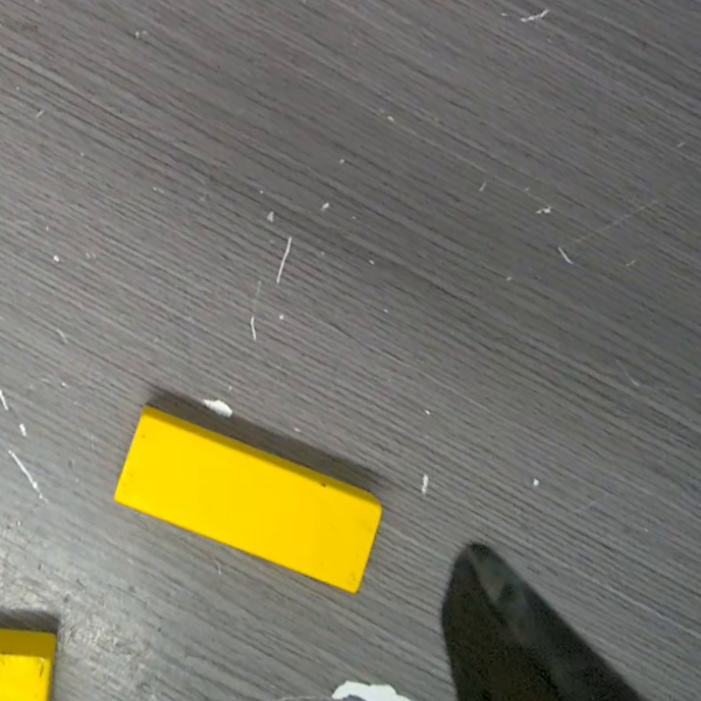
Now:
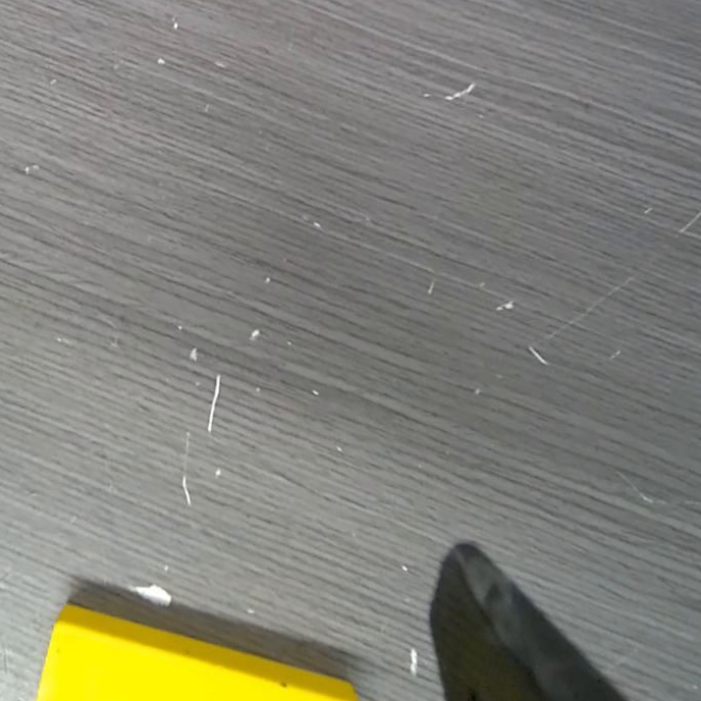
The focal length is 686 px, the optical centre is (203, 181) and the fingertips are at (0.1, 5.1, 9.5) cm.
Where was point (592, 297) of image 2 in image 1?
[619, 212]
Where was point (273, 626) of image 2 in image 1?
[314, 443]
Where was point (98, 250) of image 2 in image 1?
[195, 115]
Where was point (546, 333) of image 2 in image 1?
[575, 238]
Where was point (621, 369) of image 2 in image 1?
[632, 275]
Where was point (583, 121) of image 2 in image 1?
[638, 57]
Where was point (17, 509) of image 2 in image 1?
[109, 325]
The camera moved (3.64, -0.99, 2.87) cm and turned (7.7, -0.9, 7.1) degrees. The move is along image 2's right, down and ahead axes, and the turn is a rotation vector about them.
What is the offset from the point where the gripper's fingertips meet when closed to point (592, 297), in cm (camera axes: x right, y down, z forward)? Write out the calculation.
In image 1: (619, 212)
Lens distortion: small
Corrected for the turn = (619, 212) rotated by (-7.7, 0.9, -7.1) degrees = (645, 252)
Disparity in x = 645 - 592 = 53 px
Pixels from centre = 645 - 203 = 442 px
Depth = (focal length * move right - pixels from centre * move ahead) / disparity = (686 * 3.64 - 442 * 2.87) / 53 = (2497.04 - 1268.54) / 53 = 1228.5 / 53 = 23.2 cm
Right of the camera ≈ 13.2 cm
Down from the camera ≈ 3.6 cm
From the fingertips = (right, down, depth) - fingertips = (13.2, 3.6, 23.2) - (0.1, 5.1, 9.5) = (13.1, -1.5, 13.7) cm
Would closing now pinch that exact spot? no
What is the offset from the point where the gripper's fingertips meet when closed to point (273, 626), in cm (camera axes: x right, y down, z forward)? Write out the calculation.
In image 1: (314, 443)
Lens distortion: small
Corrected for the turn = (314, 443) rotated by (-7.7, 0.9, -7.1) degrees = (372, 538)
Disparity in x = 372 - 273 = 99 px
Pixels from centre = 372 - 203 = 169 px
Depth = (focal length * move right - pixels from centre * move ahead) / disparity = (686 * 3.64 - 169 * 2.87) / 99 = (2497.04 - 485.03) / 99 = 2012.01 / 99 = 20.3 cm
Right of the camera ≈ 2.1 cm
Down from the camera ≈ 12.3 cm
From the fingertips = (right, down, depth) - fingertips = (2.1, 12.3, 20.3) - (0.1, 5.1, 9.5) = (2.0, 7.2, 10.8) cm
Would closing now pinch that exact spot? no
